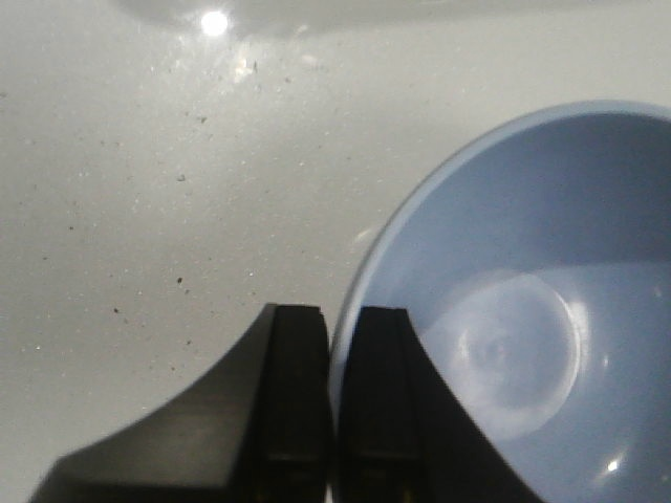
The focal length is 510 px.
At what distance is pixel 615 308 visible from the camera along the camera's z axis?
0.161 meters

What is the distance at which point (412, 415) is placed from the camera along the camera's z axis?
0.080m

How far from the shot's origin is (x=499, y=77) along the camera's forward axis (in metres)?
0.209

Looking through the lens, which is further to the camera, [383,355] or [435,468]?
[383,355]

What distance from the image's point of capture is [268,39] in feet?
0.663

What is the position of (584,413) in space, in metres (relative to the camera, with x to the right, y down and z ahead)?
(0.078, 0.058, 0.162)

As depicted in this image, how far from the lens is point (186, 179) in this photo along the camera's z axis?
0.634ft

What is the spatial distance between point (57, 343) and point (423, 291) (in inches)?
5.10

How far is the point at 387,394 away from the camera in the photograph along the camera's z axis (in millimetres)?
85

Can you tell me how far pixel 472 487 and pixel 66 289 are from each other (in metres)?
0.165

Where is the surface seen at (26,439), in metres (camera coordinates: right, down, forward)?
(-0.107, 0.073, 0.178)

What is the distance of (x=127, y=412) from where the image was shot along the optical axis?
0.182 metres

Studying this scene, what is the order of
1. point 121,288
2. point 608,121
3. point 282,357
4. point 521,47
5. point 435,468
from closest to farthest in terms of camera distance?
point 435,468
point 282,357
point 608,121
point 121,288
point 521,47

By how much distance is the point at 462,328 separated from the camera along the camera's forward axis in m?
0.161

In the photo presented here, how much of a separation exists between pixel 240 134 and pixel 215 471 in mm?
151

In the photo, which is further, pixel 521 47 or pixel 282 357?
pixel 521 47

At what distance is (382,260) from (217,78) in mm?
110

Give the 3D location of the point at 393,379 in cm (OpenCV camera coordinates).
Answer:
(1.0, 2.6, 8.9)

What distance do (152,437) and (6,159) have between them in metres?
0.162

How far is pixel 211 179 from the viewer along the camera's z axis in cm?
19.4

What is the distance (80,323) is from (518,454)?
0.153m

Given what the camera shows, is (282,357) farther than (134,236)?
No

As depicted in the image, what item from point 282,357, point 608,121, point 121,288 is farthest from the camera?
point 121,288
